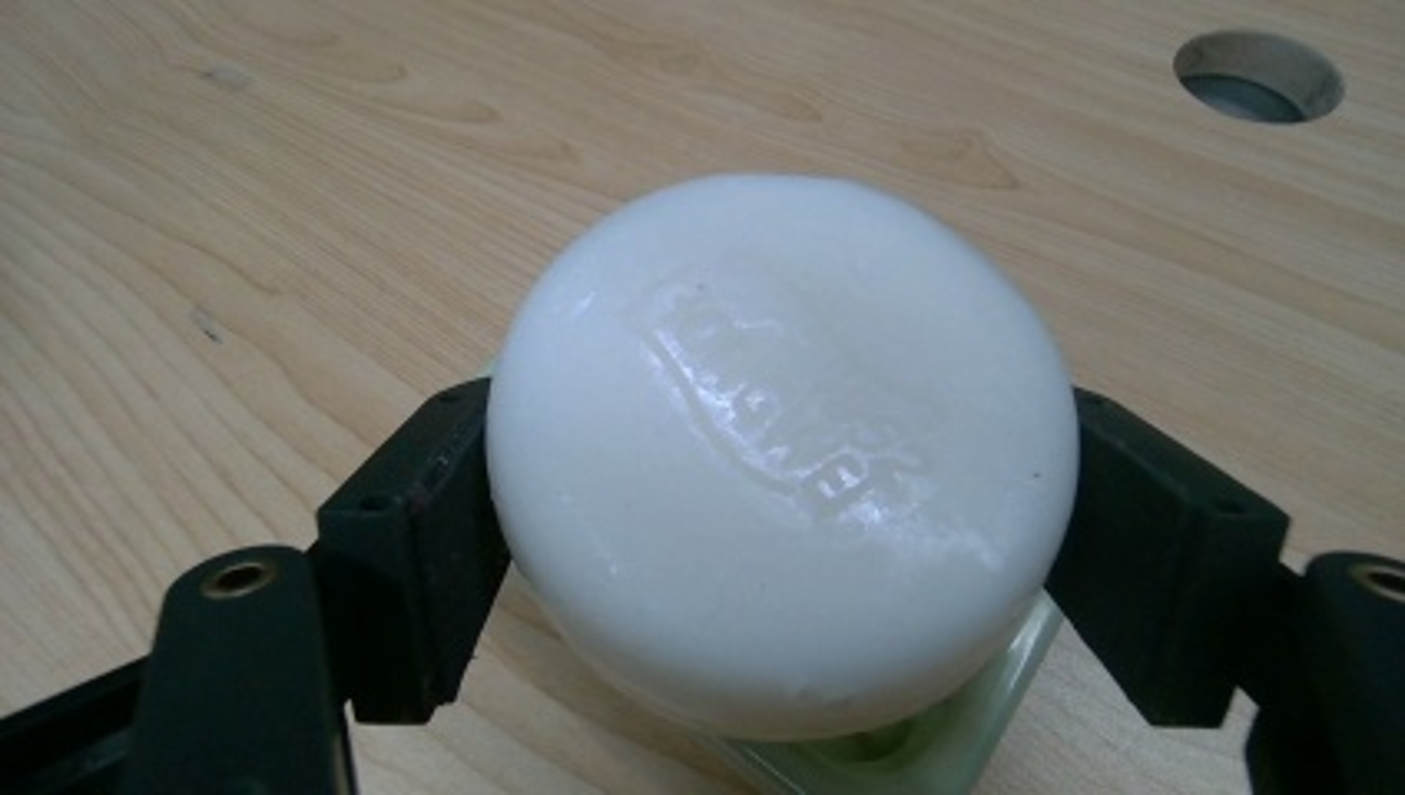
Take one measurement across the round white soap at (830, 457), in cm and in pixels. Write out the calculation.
Actual size ≈ 6.0 cm
Edges: (488, 457), (1075, 457)
Size in the image = 1075 - 488 = 587 px
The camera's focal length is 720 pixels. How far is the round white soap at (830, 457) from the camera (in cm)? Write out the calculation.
Distance from the camera = focal length · actual size / size in the image = 720 · 6.0 / 587 = 7.4 cm
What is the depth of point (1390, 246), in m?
0.199
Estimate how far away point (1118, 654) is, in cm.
7.6
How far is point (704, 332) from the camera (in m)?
0.075
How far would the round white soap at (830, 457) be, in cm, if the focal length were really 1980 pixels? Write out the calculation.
Distance from the camera = focal length · actual size / size in the image = 1980 · 6.0 / 587 = 20.2 cm
